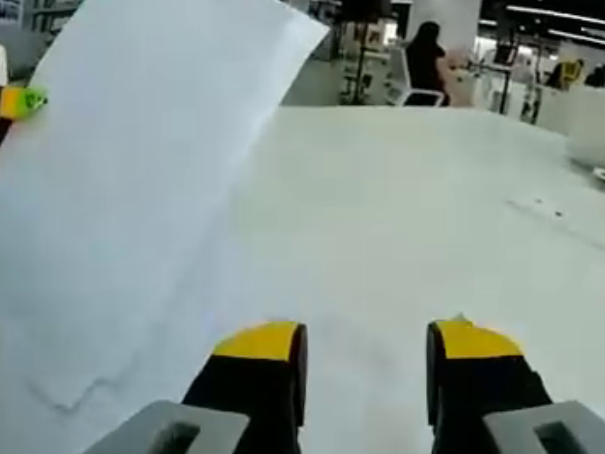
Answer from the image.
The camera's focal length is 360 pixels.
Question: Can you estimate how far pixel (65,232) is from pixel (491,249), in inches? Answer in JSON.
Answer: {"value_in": 12.9}

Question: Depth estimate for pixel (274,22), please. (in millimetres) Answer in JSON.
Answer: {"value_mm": 237}

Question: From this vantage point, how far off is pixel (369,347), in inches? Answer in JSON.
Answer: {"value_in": 6.8}

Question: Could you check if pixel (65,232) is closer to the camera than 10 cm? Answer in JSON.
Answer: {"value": false}

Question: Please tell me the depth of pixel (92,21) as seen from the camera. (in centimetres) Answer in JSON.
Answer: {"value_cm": 23.9}

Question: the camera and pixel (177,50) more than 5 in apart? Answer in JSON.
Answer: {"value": true}

